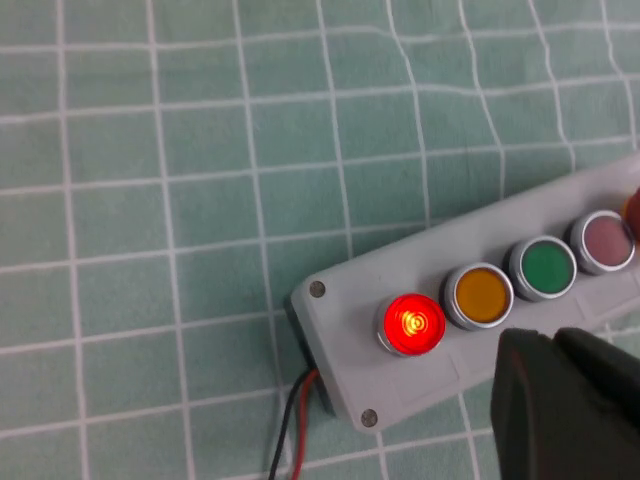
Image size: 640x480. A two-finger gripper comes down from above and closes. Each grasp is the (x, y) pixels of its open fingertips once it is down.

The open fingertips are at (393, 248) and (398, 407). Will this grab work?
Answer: Yes

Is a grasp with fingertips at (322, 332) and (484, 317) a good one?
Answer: Yes

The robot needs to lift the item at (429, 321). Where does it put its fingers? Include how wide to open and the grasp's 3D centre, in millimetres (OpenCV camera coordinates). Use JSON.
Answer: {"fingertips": [[389, 272], [421, 381]], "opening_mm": 47, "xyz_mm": [39, 33, 254]}

